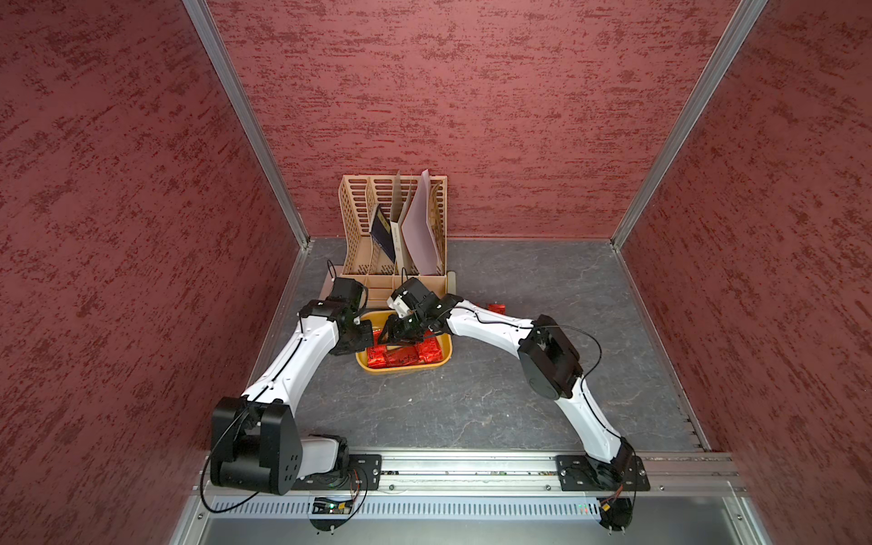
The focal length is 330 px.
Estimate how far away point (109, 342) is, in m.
0.548
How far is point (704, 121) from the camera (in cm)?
86.5
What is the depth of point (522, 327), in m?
0.592
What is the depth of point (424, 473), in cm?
76.8
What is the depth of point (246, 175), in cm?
92.3
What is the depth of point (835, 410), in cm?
57.0
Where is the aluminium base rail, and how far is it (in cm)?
(433, 500), 74.2 cm
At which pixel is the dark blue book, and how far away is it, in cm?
(381, 229), 101.5 cm
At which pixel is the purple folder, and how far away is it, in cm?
(418, 229), 96.5 cm
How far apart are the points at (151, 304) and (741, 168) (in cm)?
128.2
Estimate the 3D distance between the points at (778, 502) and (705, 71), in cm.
97.8
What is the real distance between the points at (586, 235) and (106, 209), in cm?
131.6
